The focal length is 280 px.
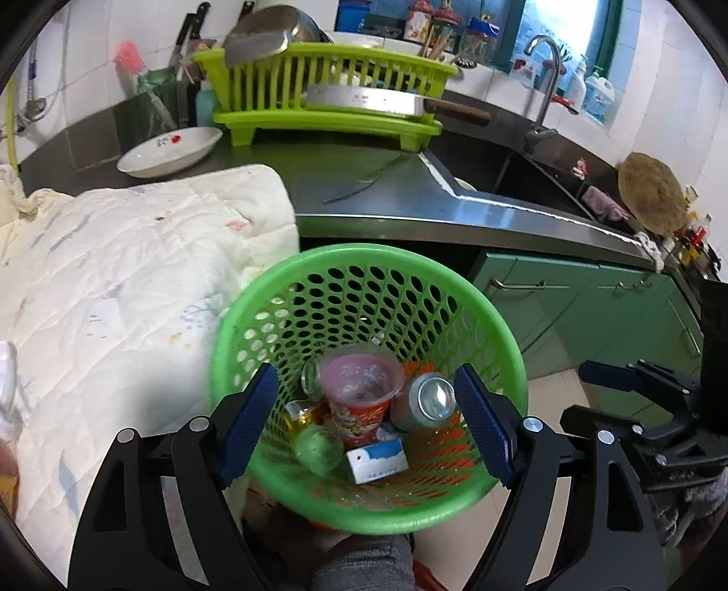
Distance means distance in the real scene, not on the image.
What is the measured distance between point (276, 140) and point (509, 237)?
0.399m

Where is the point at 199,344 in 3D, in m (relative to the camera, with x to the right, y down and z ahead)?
(-0.111, 0.034, 0.162)

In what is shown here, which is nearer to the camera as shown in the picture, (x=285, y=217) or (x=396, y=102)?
(x=285, y=217)

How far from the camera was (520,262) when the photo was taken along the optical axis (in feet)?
1.249

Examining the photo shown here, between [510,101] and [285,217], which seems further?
[510,101]

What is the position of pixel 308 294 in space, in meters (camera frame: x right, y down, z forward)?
(-0.062, 0.001, 0.297)

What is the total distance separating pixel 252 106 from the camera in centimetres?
33.8

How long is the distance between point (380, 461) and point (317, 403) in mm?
122

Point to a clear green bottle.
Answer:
[319, 448]

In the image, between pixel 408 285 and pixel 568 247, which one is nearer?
pixel 408 285

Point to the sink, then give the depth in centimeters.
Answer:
(537, 173), 61.3 centimeters

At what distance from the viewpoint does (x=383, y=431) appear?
0.325 m

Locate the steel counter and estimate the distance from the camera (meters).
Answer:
(387, 191), 0.333 meters

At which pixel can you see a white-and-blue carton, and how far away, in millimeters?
[378,459], 272 millimeters

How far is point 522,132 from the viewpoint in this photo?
0.679 m

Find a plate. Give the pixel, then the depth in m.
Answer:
(171, 150), 0.349 m

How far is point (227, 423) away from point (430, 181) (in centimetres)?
39.2

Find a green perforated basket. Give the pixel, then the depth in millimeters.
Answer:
[364,291], 325 millimeters

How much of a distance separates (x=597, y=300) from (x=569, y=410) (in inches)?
25.69

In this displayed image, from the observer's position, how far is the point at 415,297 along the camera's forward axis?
12.93 inches

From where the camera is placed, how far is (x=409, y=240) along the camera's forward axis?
0.320 m

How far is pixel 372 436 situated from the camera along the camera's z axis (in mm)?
318

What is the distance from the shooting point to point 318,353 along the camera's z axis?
1.248ft
